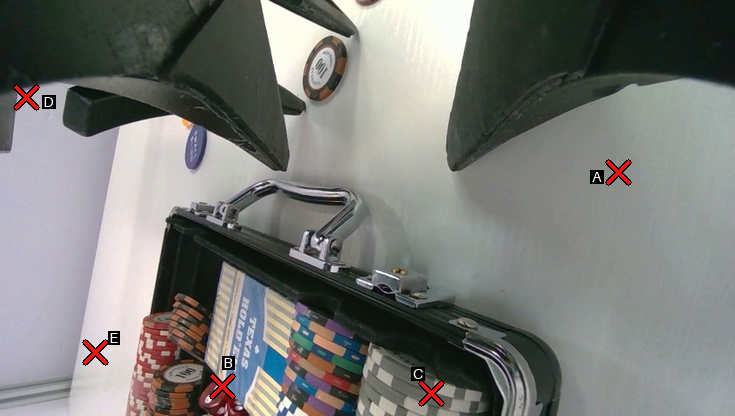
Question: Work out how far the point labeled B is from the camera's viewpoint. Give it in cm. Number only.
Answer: 21.6

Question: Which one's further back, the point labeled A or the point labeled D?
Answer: point labeled D

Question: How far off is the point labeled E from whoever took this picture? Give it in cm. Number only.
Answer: 60.6

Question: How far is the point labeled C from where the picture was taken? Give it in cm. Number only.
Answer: 9.7

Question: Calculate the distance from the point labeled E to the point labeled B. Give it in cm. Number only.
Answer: 54.7

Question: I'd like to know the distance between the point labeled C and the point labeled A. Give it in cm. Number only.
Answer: 8.5

